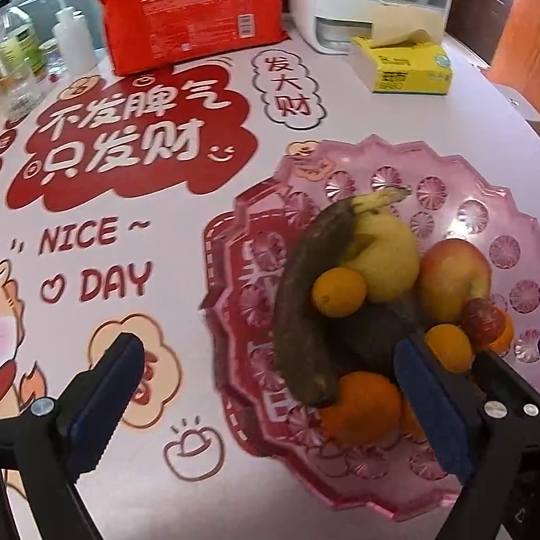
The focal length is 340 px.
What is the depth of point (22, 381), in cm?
21.9
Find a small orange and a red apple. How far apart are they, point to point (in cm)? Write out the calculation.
Small orange: at (338, 294), depth: about 18.8 cm
Red apple: at (454, 271), depth: about 20.5 cm
Gap across the image: about 8.8 cm
Depth gap = 20.5 - 18.8 = 1.7 cm
Total distance = sqrt(gap across the image^2 + depth gap^2) = sqrt(8.8^2 + 1.7^2) = 9.0 cm
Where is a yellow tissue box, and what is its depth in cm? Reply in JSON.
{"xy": [405, 66], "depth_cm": 38.5}
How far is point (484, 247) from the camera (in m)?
0.248
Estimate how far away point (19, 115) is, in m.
0.422
